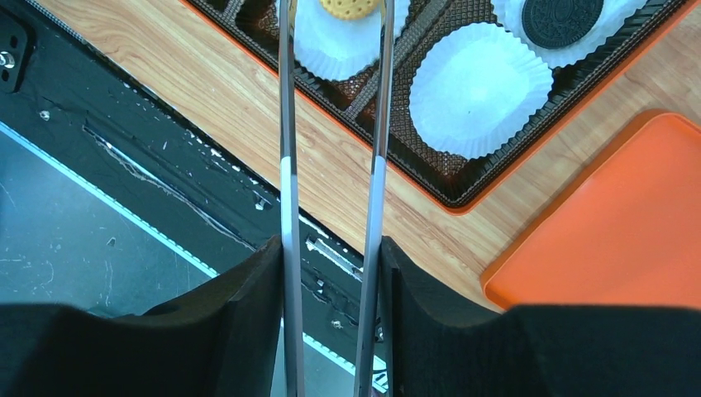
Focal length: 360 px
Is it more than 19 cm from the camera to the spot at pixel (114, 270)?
yes
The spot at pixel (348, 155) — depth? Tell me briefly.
30.9 cm.
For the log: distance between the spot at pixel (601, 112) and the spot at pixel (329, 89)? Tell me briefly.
Close to 20.3 cm.
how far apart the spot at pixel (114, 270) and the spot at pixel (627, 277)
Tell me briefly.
Roughly 52.2 cm.
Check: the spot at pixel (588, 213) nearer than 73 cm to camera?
yes
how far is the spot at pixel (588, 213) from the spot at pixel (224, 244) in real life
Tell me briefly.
Looks like 33.6 cm.
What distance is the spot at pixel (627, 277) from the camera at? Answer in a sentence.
The camera is 31.0 cm from the spot at pixel (627, 277).
